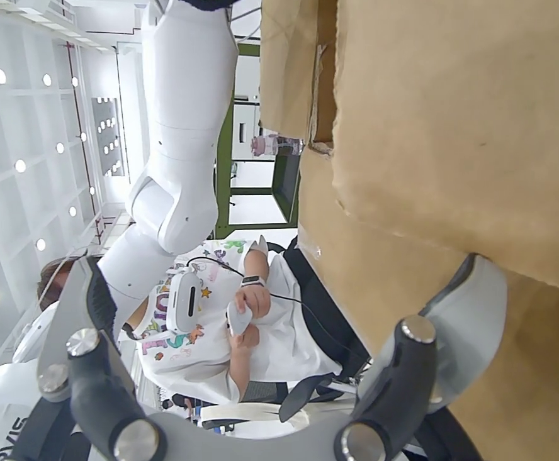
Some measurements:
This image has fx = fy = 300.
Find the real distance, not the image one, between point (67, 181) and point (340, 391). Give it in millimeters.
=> Straight line: 7339 millimeters.
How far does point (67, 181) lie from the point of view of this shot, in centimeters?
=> About 621.1 centimeters.
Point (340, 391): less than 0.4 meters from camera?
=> no
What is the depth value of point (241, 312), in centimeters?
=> Estimated at 77.5 centimeters.
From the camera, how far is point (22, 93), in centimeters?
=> That's 506.4 centimeters.
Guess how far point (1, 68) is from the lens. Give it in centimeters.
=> Close to 463.9 centimeters.
